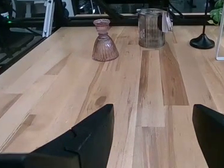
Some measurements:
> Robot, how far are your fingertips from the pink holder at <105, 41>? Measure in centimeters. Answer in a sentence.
From the fingertips, the distance to the pink holder at <105, 41> comes to 39.0 cm.
